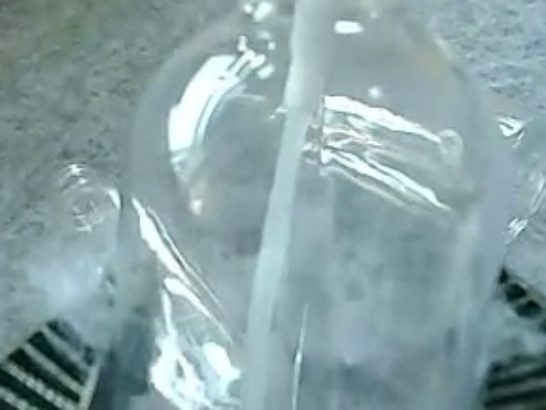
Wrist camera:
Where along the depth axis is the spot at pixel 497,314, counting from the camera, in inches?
The spot at pixel 497,314 appears at a camera distance of 4.3in.
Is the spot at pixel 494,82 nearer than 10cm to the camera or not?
No.
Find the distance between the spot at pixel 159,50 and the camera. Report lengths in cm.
The distance between the lens and the spot at pixel 159,50 is 38.0cm.
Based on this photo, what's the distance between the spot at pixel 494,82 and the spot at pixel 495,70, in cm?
The estimated distance from the spot at pixel 495,70 to the spot at pixel 494,82 is 0.7cm.
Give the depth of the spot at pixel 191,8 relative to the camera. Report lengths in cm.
From where the picture was taken, the spot at pixel 191,8 is about 40.2cm away.
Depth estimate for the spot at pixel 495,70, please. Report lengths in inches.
The depth of the spot at pixel 495,70 is 13.3in.
